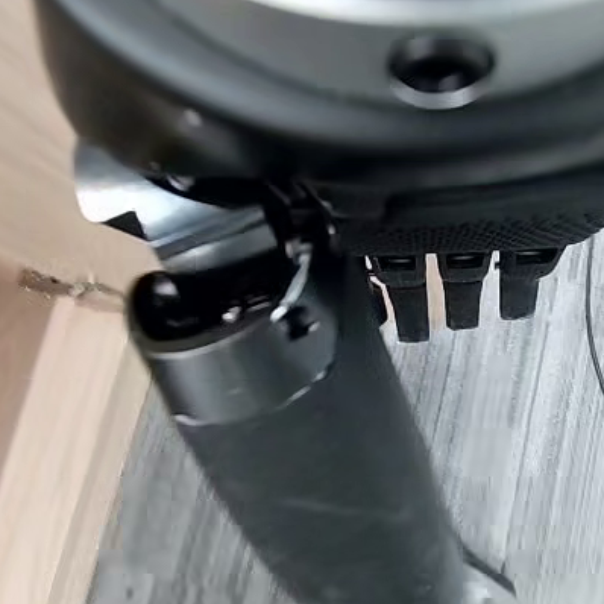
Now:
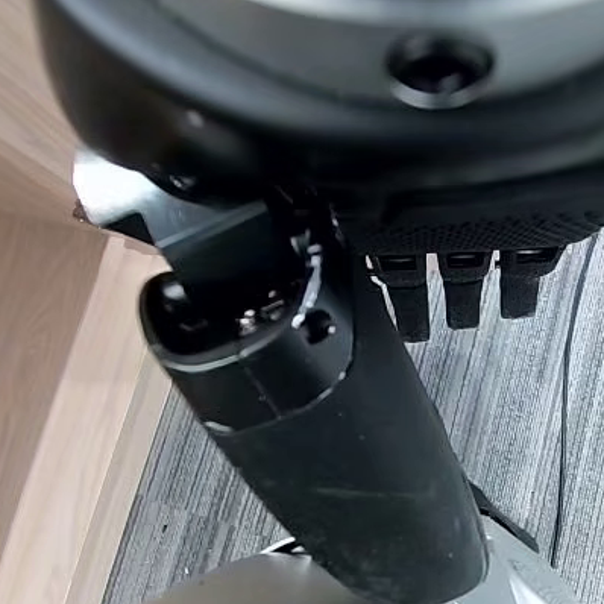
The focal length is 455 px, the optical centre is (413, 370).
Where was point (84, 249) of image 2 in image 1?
[31, 310]
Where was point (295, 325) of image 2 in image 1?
moved
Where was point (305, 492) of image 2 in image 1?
on the gripper
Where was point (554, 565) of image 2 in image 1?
out of view
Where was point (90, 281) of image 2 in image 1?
[38, 342]
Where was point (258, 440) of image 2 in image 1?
on the gripper
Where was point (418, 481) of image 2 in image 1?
on the gripper
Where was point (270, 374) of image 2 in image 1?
on the gripper
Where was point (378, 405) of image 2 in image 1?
on the gripper
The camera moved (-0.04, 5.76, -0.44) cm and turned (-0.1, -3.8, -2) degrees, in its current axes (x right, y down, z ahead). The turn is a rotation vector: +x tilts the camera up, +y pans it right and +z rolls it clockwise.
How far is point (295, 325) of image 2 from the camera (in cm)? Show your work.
Same point in image 1: it moved, so can't triangulate
Depth ≈ 6.7 cm
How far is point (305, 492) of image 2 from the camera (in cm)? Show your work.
Same point in image 1: it moves with the camera, so can't triangulate
Depth ≈ 8.4 cm
